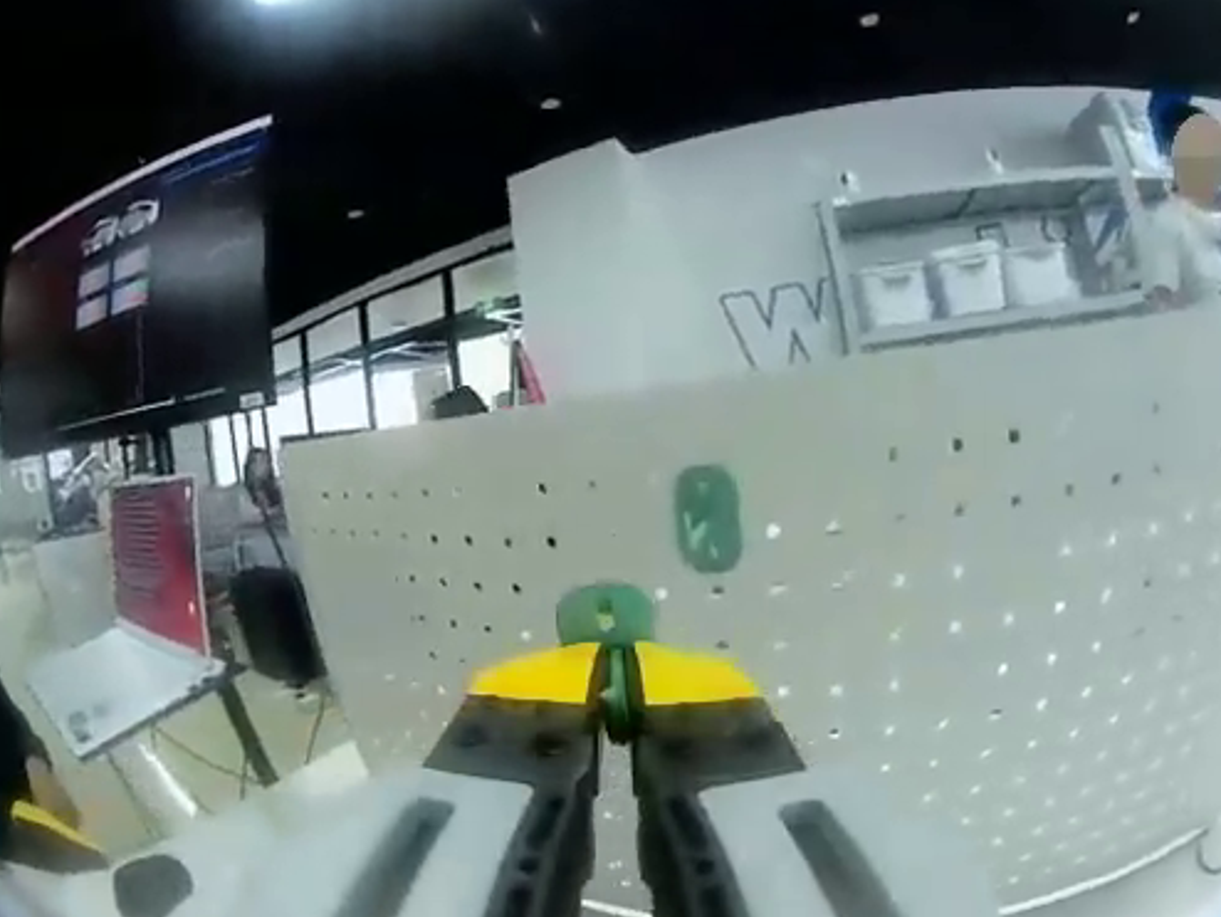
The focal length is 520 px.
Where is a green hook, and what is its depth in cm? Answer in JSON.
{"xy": [604, 614], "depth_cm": 12.2}
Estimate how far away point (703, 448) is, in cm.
20.8
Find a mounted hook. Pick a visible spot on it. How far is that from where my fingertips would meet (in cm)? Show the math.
Where the fingertips would meet: at (651, 612), depth ≈ 12.8 cm
Mounted hook: at (705, 517), depth ≈ 20.9 cm
Ahead = object depth - fingertip depth = 20.9 - 12.8 = 8.1 cm
Right of the fingertips ≈ 2.9 cm
Down from the fingertips ≈ -0.7 cm
Total distance = √(ahead² + right² + down²) = √(8.1² + 2.9² + (-0.7)²) = 8.6 cm
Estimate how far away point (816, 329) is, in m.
2.508
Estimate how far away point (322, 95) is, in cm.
191.9
